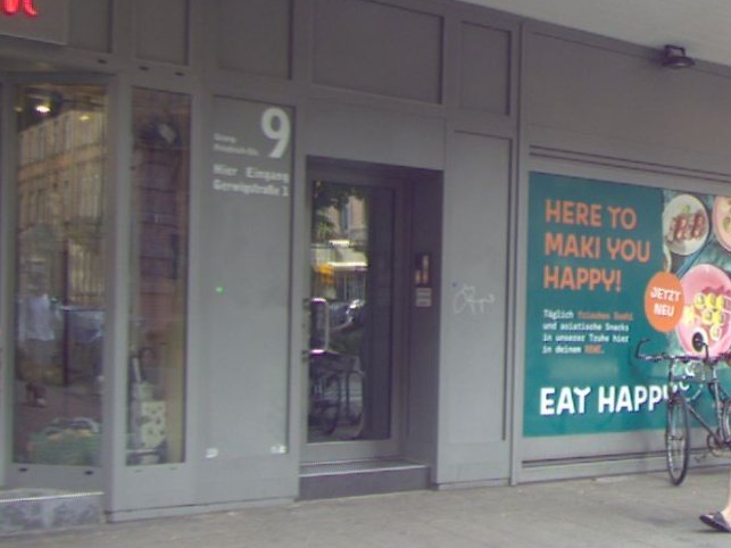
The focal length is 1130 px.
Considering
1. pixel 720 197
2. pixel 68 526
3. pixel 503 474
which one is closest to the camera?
pixel 68 526

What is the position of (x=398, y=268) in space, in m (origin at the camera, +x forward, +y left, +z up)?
(8.43, -0.26, 0.03)

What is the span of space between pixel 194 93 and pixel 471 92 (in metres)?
2.10

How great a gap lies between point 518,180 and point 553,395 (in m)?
1.60

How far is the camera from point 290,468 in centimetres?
736

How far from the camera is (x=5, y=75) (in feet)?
23.0

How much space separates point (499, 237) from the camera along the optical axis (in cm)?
827

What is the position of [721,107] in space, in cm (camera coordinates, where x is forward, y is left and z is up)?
(950, -306, 139)

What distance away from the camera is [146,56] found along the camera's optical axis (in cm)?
695

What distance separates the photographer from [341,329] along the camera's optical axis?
9.63 metres

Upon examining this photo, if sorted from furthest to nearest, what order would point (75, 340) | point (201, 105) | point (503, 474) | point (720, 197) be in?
point (720, 197) > point (503, 474) > point (75, 340) > point (201, 105)

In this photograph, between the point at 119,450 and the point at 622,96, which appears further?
the point at 622,96

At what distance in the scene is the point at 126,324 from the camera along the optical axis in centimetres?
689

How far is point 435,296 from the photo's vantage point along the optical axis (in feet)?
26.6

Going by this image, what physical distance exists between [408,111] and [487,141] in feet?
2.32

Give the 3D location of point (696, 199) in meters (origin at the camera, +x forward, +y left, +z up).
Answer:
(9.34, -2.80, 0.61)

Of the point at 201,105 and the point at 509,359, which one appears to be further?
the point at 509,359

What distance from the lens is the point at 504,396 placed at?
8.27 m

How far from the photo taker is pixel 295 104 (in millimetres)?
7452

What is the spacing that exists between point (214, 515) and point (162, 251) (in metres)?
1.57

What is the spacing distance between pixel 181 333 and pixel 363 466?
1.59 meters

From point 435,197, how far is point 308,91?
1275mm

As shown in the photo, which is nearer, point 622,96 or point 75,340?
point 75,340
